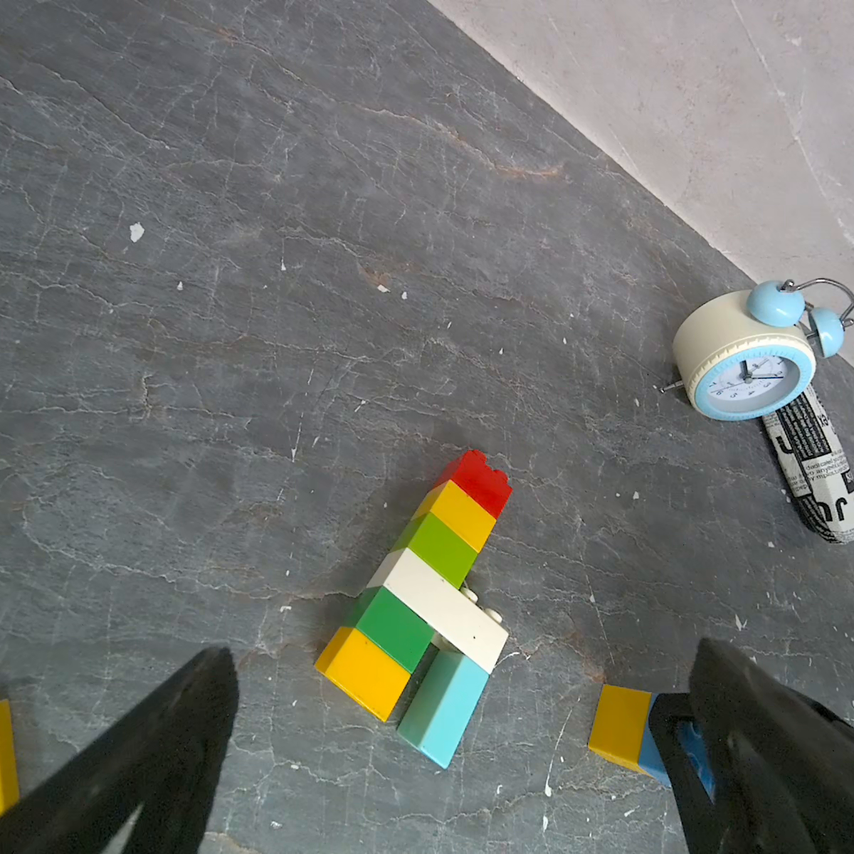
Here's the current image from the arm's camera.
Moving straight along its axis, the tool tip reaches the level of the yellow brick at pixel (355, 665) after seven centimetres.
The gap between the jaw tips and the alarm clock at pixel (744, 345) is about thirty-one centimetres.
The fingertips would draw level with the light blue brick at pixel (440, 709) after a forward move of seven centimetres.
